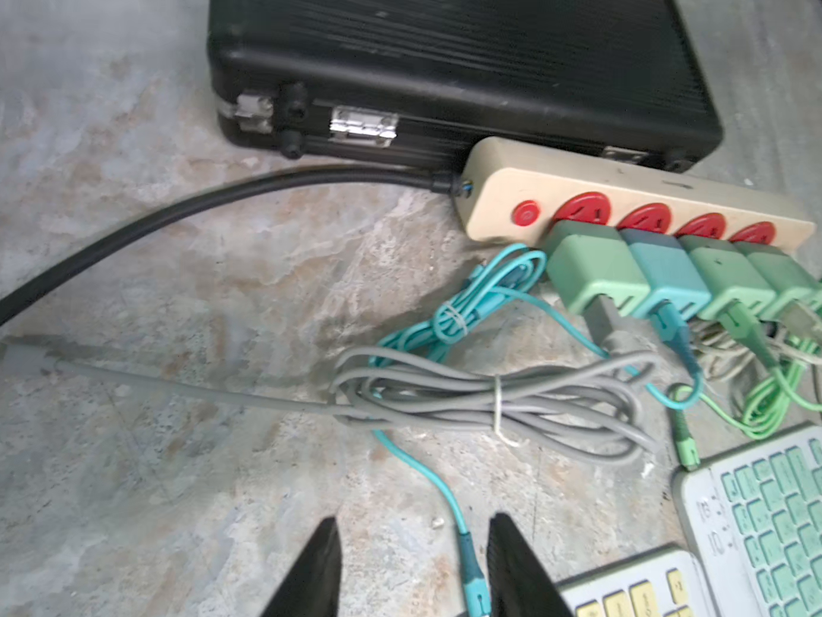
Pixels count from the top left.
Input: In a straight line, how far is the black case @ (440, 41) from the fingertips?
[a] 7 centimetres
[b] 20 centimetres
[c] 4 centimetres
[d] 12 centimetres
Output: [b]
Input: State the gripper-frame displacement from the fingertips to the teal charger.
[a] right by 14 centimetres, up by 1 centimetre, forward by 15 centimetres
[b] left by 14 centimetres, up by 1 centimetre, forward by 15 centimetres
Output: [a]
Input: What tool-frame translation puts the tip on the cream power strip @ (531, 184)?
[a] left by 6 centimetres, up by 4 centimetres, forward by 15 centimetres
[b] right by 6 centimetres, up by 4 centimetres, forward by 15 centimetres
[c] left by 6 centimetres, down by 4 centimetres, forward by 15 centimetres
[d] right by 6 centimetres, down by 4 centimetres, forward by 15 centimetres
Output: [b]
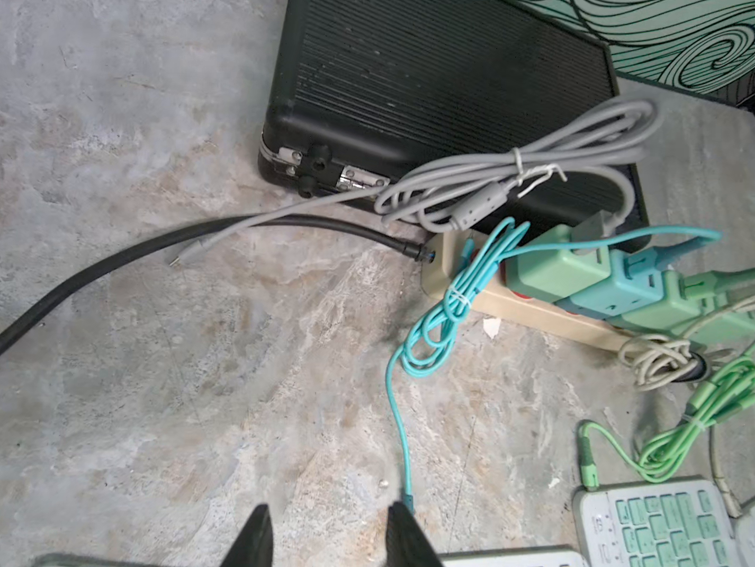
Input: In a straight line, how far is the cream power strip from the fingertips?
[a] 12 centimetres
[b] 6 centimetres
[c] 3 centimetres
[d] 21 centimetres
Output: [d]
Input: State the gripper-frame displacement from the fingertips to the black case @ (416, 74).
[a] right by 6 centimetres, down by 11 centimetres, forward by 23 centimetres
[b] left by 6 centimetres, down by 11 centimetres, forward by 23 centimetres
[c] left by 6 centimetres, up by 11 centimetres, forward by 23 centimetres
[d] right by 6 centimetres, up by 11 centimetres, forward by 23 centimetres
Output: [d]
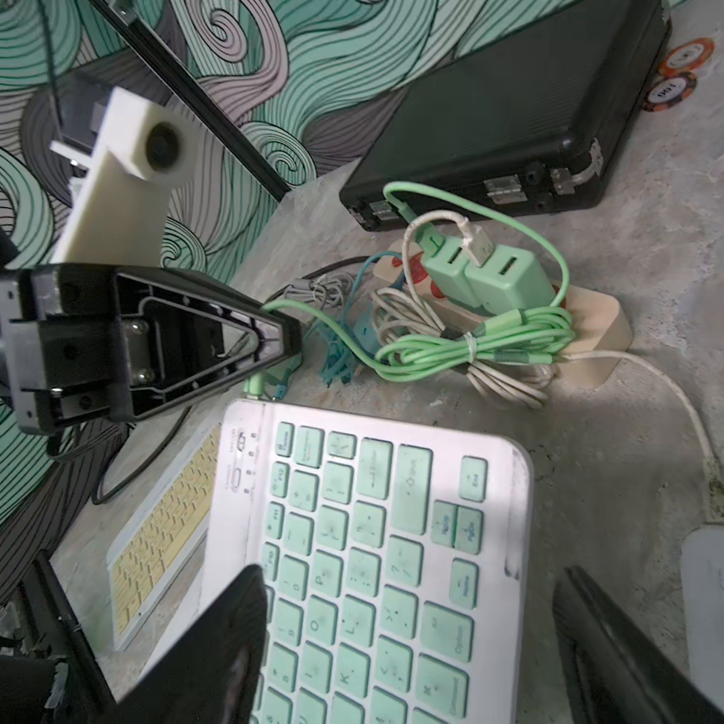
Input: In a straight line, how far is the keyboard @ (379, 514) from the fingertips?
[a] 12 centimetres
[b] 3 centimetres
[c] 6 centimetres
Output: [c]
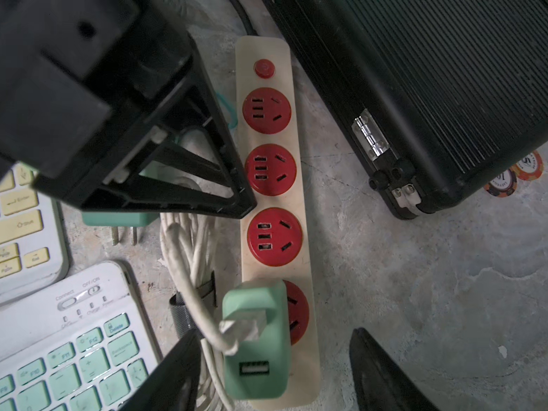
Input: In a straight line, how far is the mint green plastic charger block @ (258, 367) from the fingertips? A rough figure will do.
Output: 1 centimetre
